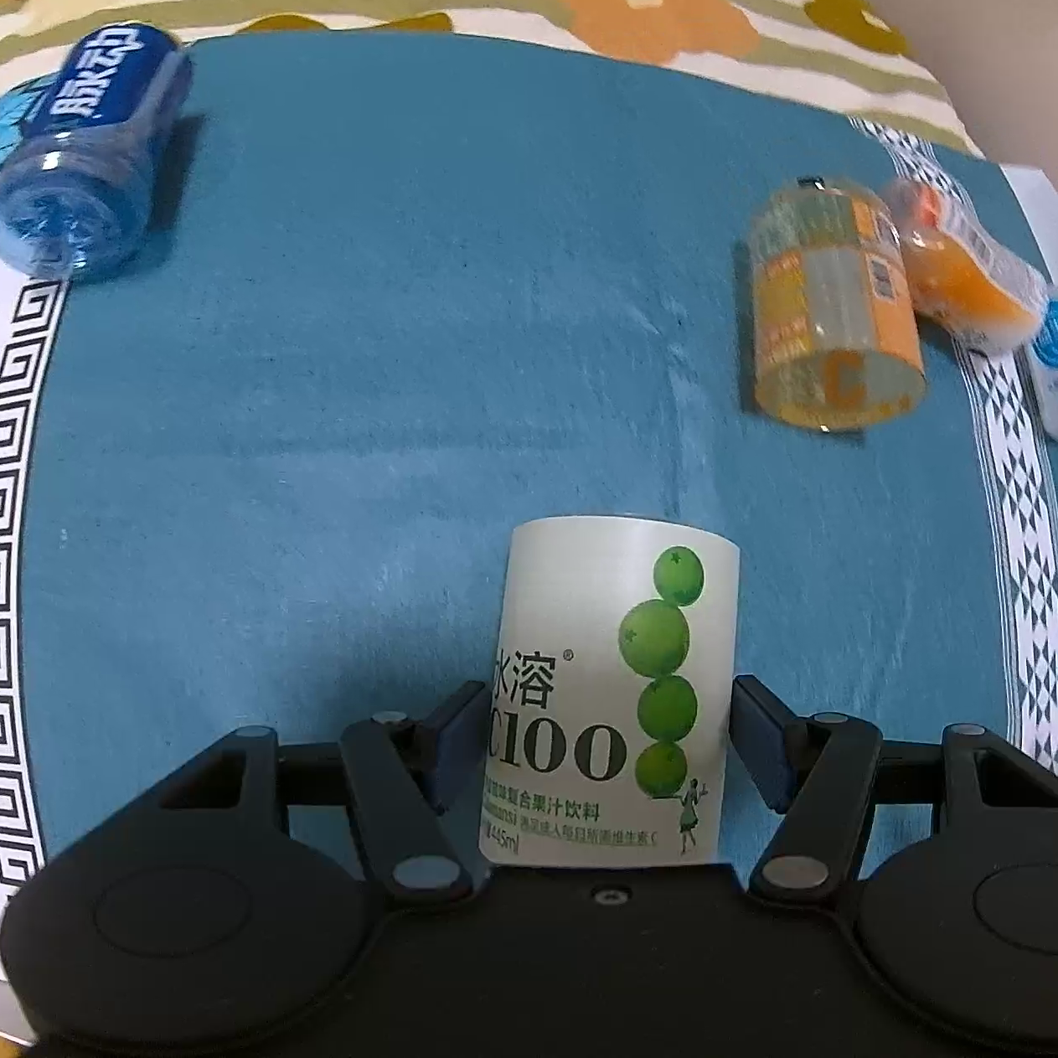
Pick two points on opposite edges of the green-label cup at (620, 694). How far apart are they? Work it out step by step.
True size ≈ 5.4 cm
Endpoints: (492, 684), (728, 704)
Size in the image = sqrt((728 - 492)^2 + (704 - 684)^2) = 237 px
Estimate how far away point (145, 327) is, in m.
0.158
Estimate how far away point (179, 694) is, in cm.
14.9
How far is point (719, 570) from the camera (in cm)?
14.2
